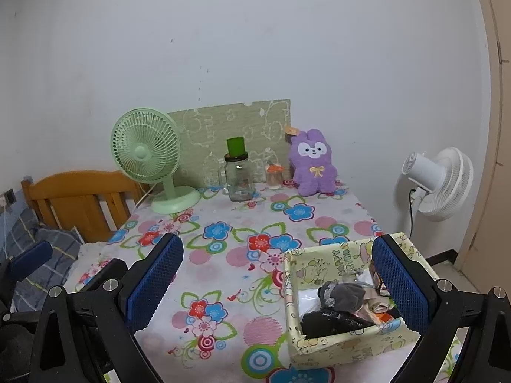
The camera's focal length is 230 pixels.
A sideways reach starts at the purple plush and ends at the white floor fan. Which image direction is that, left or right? Right
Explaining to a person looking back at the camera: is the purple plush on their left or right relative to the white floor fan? Right
